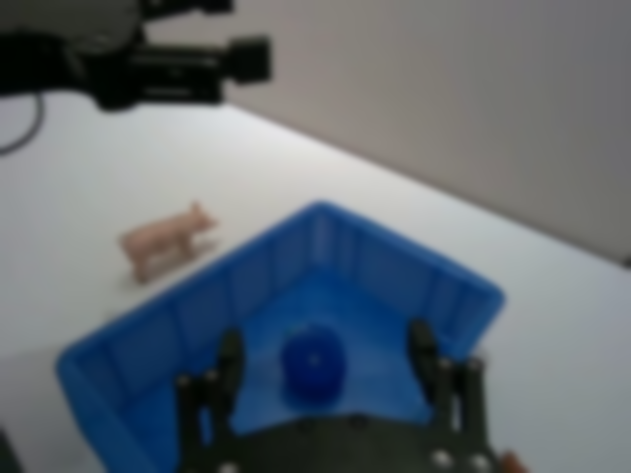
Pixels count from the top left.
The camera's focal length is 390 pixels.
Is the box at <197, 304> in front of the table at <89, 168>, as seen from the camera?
Yes
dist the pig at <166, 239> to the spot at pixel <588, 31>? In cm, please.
43.6
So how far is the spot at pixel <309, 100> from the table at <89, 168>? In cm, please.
33.7
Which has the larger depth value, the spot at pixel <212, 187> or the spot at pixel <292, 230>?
spot at pixel <212, 187>
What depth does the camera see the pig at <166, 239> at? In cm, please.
35.7
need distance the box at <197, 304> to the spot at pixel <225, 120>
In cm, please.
46.8
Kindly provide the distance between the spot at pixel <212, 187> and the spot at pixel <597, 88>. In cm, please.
43.7
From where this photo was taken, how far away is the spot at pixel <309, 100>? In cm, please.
61.6
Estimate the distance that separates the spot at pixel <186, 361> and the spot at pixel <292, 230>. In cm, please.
13.3
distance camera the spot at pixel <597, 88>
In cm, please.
37.0
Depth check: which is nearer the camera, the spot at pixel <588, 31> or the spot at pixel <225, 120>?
spot at pixel <588, 31>
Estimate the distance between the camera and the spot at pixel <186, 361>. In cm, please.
29.4
